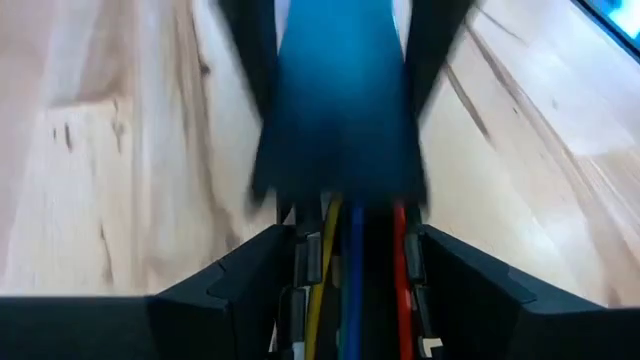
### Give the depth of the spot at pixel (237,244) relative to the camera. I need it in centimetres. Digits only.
13.2

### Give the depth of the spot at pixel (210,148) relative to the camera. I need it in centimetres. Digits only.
15.4

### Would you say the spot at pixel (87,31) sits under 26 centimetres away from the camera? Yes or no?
yes

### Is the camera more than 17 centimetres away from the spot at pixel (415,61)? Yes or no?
no

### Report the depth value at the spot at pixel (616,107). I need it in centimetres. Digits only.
19.5

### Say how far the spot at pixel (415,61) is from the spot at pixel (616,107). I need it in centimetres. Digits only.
17.4

